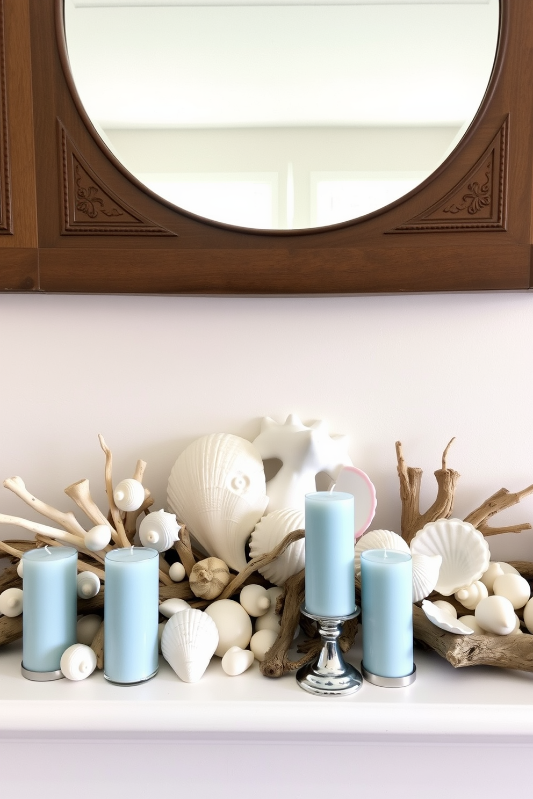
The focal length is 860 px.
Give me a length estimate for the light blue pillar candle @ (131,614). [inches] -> I make the light blue pillar candle @ (131,614) about 6.1 inches.
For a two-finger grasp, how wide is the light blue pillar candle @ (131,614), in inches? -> Best guess: 2.4 inches.
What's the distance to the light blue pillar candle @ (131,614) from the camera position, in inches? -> Roughly 38.1 inches.
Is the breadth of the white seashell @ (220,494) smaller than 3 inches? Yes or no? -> No.
